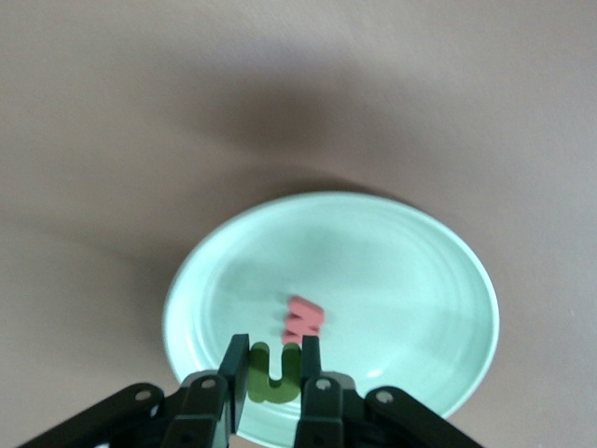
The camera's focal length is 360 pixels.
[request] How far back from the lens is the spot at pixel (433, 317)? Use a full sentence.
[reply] The spot at pixel (433, 317) is at a depth of 23.1 cm.
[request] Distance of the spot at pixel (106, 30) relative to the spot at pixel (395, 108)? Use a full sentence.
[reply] The vector from the spot at pixel (395, 108) to the spot at pixel (106, 30) has a length of 14.7 cm.
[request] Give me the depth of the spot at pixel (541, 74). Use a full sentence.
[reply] The camera sees the spot at pixel (541, 74) at a depth of 17.8 cm.
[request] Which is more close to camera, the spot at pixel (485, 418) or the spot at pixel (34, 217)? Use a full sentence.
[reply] Comparing the spot at pixel (485, 418) with the spot at pixel (34, 217), the nearer to the camera is the spot at pixel (34, 217).
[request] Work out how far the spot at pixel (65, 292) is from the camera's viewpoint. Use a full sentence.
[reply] The depth of the spot at pixel (65, 292) is 23.6 cm.
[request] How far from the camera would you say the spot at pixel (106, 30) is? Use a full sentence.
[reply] The distance from the camera to the spot at pixel (106, 30) is 17.3 cm.
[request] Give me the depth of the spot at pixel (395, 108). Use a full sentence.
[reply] The spot at pixel (395, 108) has a depth from the camera of 18.6 cm.
